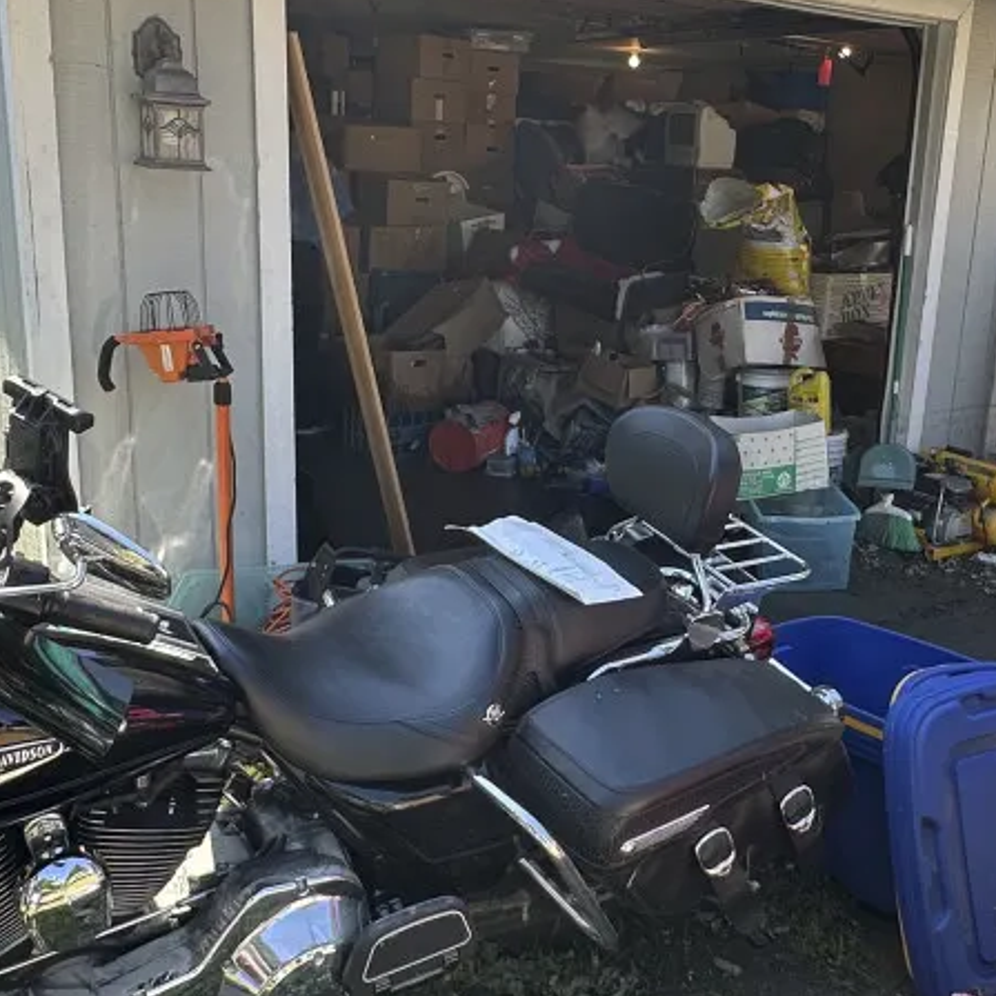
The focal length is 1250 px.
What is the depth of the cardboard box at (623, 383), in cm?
585.5
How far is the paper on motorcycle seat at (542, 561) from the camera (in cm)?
256.1
